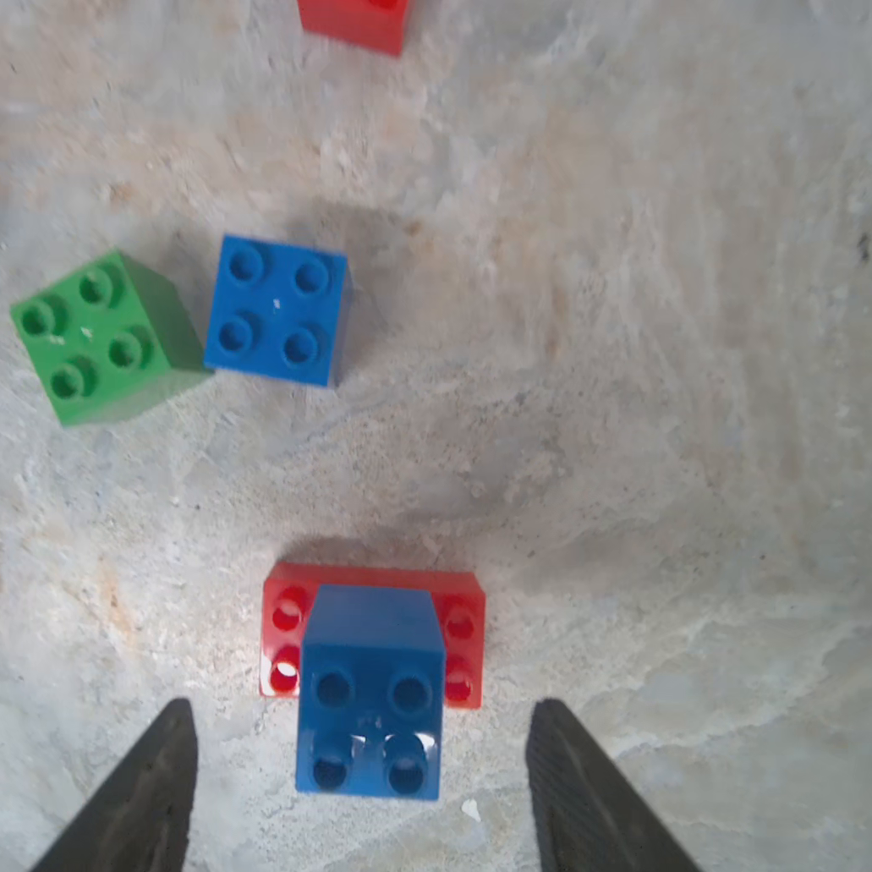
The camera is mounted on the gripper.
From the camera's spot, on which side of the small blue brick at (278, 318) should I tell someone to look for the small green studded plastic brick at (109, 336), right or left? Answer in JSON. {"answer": "left"}
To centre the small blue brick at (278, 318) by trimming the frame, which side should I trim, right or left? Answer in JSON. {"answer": "right"}
